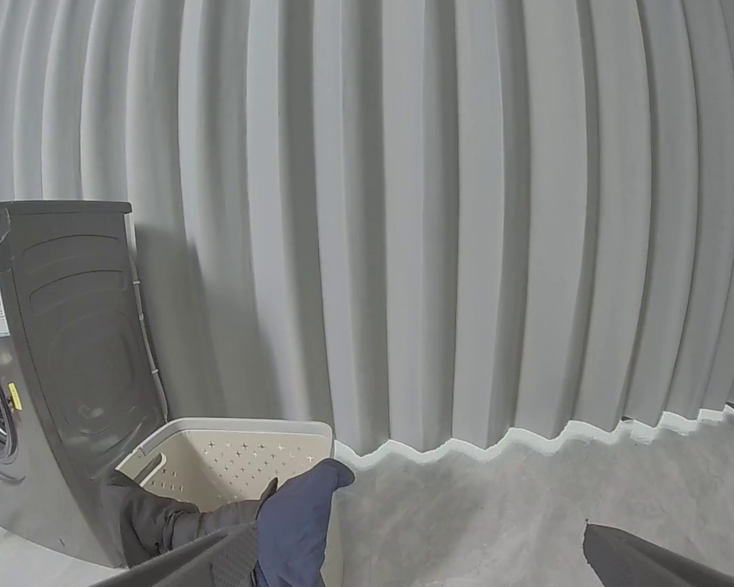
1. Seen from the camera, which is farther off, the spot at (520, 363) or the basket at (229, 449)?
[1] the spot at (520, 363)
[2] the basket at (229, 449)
1
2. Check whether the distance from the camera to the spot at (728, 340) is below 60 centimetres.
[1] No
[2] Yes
1
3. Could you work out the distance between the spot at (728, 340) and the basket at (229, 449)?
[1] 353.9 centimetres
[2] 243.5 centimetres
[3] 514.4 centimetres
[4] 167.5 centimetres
4
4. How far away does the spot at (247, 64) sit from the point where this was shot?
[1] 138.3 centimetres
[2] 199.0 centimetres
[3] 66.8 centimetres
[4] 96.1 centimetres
4
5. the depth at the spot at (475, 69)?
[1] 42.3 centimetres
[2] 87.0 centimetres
2
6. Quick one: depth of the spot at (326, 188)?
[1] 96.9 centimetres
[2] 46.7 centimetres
1
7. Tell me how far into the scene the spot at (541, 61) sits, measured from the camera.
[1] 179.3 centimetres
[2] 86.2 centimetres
2
